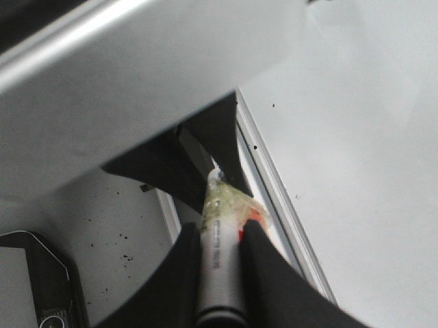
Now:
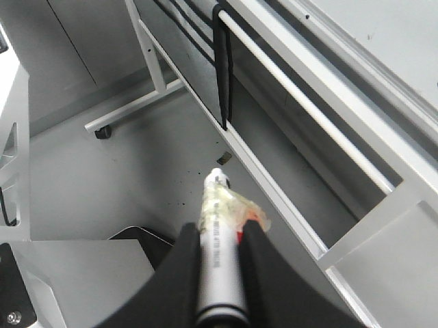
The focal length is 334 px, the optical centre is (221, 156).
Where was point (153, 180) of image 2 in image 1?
[66, 185]
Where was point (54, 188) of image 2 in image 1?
out of view
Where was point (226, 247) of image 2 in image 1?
moved
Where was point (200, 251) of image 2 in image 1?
on the gripper
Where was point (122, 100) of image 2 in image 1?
hidden
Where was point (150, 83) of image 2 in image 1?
hidden
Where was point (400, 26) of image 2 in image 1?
[321, 206]
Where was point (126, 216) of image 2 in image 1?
[21, 215]
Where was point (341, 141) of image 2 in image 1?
hidden
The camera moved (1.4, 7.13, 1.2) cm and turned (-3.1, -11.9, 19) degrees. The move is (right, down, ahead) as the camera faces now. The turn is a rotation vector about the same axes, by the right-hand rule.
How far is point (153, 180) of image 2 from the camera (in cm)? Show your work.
Match in image 1: (66, 185)
Lens distortion: small
Without the rotation = (66, 185) rotated by (3.1, 11.9, -19) degrees = (157, 200)
Shift in y = 200 − 180 = 20 px
Pixels from centre = 200 − 156 = 44 px
Depth = (focal length × move down − pixels from centre × move ahead) / shift = (334 × 7.13 − 44 × 1.2) / 20 = (2381.42 − 52.8) / 20 = 2328.62 / 20 = 116.4 cm
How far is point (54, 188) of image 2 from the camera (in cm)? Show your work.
Match in image 1: out of view, so can't triangulate
Estimated depth ≈ 117.3 cm
